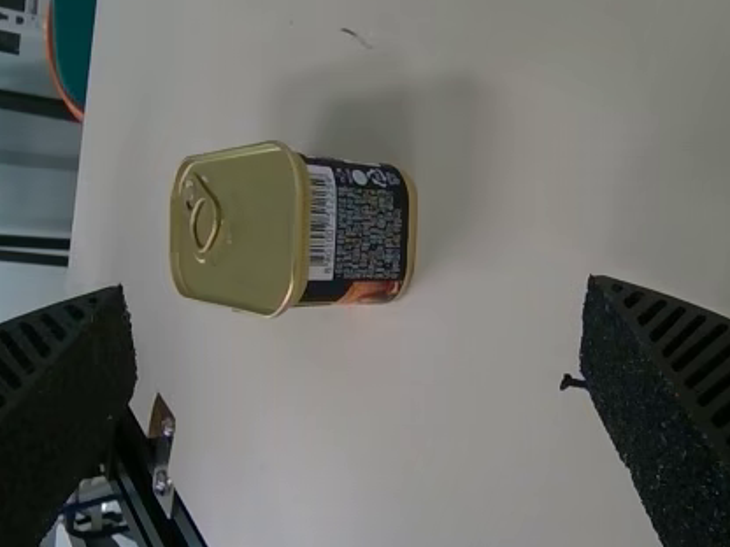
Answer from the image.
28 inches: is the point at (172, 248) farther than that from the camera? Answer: no
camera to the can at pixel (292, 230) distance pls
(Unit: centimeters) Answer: Roughly 21.9 centimeters.
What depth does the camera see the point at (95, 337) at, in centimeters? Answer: The camera is 10.9 centimeters from the point at (95, 337).
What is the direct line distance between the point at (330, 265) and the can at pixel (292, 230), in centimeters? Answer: Just about 1.7 centimeters.
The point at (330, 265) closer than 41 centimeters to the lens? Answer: yes
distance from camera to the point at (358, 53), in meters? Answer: Somewhere near 0.275 meters.
